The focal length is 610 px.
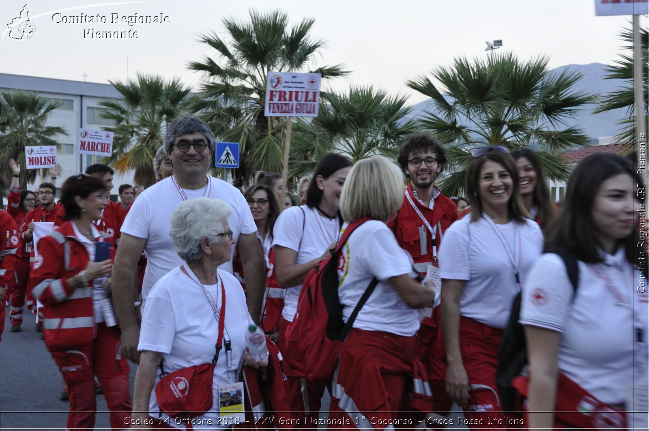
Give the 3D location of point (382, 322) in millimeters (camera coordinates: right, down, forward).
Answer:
(287, 525, 3002)

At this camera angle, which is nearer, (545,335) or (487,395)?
(545,335)

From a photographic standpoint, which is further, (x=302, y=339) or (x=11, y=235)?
(x=11, y=235)

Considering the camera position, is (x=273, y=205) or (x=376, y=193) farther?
(x=273, y=205)

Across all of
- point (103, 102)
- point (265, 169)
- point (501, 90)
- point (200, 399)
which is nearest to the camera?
point (200, 399)

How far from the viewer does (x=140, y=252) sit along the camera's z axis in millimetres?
3607

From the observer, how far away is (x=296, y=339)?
324 cm

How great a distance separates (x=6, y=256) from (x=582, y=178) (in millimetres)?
4920

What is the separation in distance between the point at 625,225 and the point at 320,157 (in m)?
12.3

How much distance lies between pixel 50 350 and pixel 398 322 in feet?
8.09

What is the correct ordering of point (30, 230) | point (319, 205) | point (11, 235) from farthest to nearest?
point (30, 230) > point (11, 235) > point (319, 205)

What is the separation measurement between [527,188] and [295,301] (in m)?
1.73

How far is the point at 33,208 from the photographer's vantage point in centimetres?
1162

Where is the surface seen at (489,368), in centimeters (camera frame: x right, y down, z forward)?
(85, 79, 313)

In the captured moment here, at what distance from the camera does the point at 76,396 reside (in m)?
3.89

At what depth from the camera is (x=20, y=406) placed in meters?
5.52

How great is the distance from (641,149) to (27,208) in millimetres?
11177

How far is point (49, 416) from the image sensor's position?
5176 mm

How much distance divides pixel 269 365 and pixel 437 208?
199cm

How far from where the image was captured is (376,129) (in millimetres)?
14102

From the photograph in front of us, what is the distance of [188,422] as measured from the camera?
2730 millimetres

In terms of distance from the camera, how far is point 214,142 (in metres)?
3.95

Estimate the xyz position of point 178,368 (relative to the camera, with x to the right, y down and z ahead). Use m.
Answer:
(-0.67, 0.70, 2.80)
